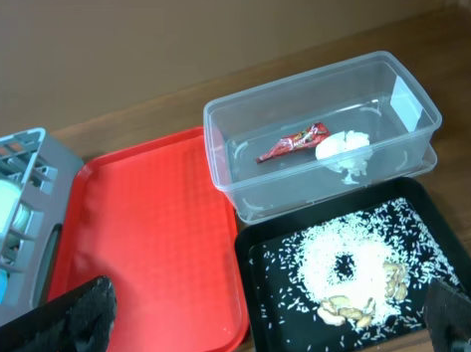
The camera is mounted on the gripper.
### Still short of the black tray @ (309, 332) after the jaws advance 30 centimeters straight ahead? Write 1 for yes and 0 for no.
0

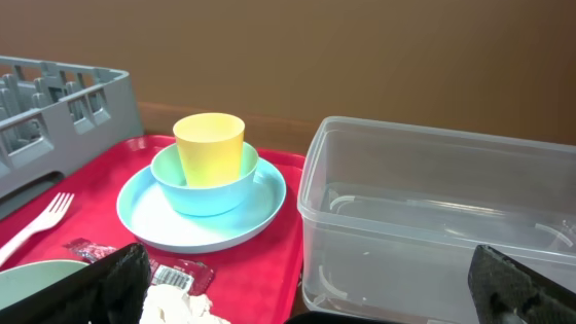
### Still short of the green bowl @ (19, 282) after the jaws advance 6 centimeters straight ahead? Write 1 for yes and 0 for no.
1

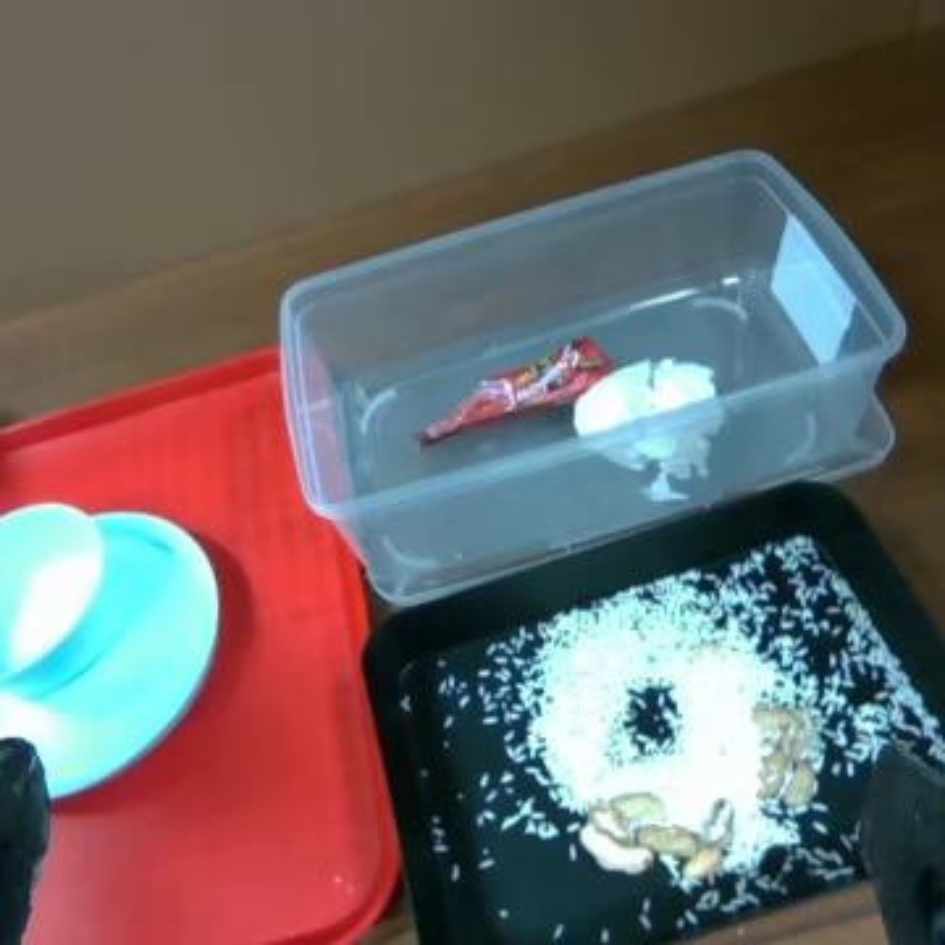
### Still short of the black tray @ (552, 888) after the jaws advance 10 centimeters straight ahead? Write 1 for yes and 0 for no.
1

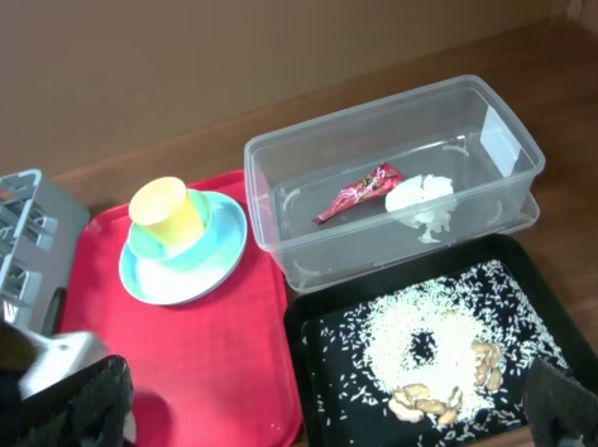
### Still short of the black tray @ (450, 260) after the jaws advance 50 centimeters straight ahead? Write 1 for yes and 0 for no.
0

